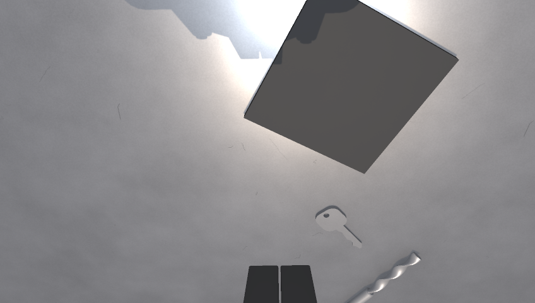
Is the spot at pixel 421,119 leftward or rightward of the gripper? Easy: right.
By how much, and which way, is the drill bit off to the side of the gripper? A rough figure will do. That's 3 inches to the right.
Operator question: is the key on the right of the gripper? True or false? True
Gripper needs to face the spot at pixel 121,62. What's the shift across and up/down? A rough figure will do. Correction is 3 inches to the left and 1 inch up.
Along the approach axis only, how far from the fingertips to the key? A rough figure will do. The key: 5 inches.
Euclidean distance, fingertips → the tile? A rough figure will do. About 5 inches from the tile.
